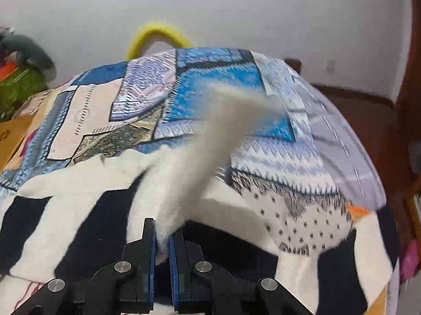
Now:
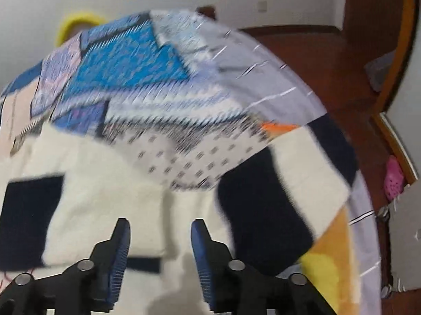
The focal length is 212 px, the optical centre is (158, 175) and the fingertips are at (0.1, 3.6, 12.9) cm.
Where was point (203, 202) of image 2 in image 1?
[300, 265]
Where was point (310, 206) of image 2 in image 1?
[368, 282]
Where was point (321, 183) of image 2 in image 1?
[378, 265]
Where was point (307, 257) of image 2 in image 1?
out of view
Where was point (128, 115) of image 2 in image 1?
[249, 166]
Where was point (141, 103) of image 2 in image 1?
[256, 156]
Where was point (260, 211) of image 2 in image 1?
[339, 282]
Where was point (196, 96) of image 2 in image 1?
[300, 163]
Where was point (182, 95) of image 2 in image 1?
[289, 157]
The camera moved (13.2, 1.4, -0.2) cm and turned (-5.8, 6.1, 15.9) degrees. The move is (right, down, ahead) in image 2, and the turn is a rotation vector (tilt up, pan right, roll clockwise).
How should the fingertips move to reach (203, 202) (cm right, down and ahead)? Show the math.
In image 1: (300, 265)
Lens distortion: too large to triangulate
Depth ≈ 23.7 cm
Right of the camera = (x - centre x) × depth / focal length = (203 - 158) × 23.7 / 212 = 5.0 cm
Down from the camera = (y - centre y) × depth / focal length = (202 - 175) × 23.7 / 212 = 3.0 cm
Offset = (right, down, depth) - fingertips = (5.0, 3.0, 23.7) - (0.1, 3.6, 12.9) = (4.9, -0.6, 10.8) cm
Between the fingers? no
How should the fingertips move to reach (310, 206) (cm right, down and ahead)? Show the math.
In image 1: (368, 282)
Lens distortion: too large to triangulate
Depth ≈ 20.0 cm
Right of the camera ≈ 17.7 cm
Down from the camera ≈ 3.7 cm
Offset = (right, down, depth) - fingertips = (17.7, 3.7, 20.0) - (0.1, 3.6, 12.9) = (17.6, 0.1, 7.1) cm
Between the fingers? no
